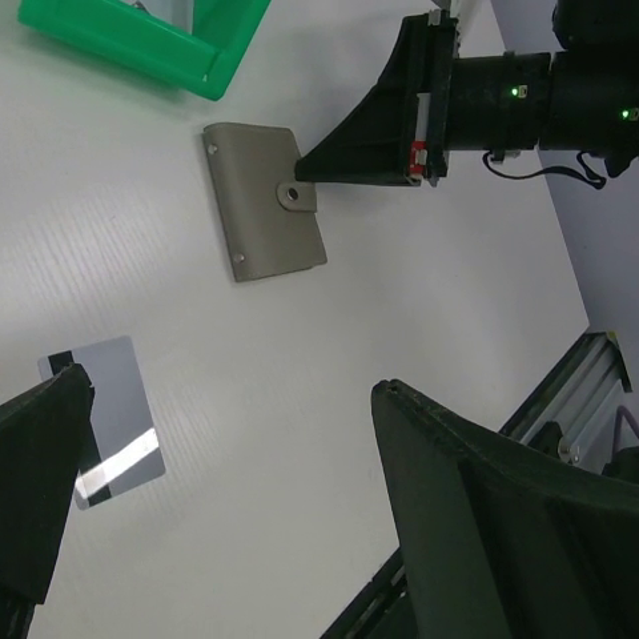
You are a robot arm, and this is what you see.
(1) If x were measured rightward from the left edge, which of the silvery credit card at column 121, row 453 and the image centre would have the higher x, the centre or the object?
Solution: The centre.
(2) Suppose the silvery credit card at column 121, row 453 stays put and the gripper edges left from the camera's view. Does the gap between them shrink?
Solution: Yes.
